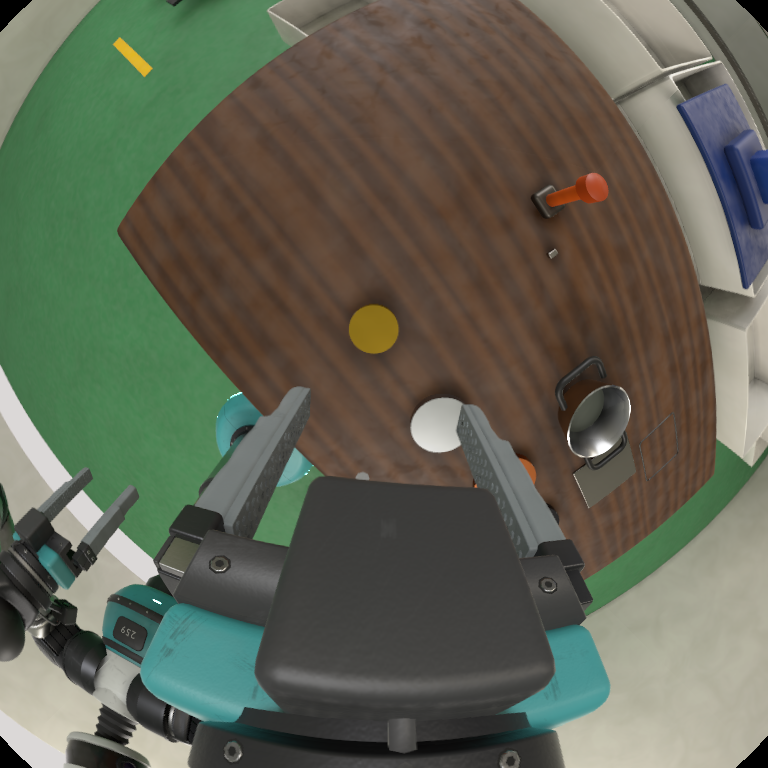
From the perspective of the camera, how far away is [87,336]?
1.18m

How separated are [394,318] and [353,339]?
0.172ft

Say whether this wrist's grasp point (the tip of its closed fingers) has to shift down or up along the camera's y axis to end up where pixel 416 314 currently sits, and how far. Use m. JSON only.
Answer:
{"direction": "up", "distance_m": 0.095}

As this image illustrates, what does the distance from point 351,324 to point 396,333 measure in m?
0.05

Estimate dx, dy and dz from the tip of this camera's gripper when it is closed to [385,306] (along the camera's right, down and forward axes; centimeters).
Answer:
(0.1, -10.3, 18.5)

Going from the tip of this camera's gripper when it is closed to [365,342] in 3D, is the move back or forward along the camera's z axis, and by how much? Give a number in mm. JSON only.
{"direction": "forward", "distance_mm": 187}

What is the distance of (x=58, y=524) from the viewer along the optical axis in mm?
1594

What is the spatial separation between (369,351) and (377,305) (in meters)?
0.05

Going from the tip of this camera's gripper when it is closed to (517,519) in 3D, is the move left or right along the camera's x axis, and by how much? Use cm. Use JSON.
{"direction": "right", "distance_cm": 4.1}

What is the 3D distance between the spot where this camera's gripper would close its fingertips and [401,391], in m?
0.23

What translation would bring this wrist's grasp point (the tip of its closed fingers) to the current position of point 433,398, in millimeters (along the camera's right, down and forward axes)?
(60, 4, 215)

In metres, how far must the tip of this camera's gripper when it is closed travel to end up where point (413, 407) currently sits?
0.23

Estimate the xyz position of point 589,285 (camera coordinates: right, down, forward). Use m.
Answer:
(0.268, -0.129, 0.335)

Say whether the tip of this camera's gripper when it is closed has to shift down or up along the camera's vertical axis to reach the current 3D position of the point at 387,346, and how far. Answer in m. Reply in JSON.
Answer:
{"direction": "up", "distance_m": 0.057}

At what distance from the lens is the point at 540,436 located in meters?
0.42

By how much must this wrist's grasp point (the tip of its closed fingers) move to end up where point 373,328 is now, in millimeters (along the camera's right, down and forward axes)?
(-12, -77, 181)

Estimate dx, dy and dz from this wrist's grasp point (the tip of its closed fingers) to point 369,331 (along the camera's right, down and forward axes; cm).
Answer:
(-1.7, -7.3, 18.2)

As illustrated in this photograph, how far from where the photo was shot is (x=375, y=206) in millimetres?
311

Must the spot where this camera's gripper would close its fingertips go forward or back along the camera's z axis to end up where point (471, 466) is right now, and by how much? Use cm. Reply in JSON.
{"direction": "back", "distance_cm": 3.4}

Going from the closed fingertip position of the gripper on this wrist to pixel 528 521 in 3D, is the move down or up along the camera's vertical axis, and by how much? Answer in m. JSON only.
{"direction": "down", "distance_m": 0.028}
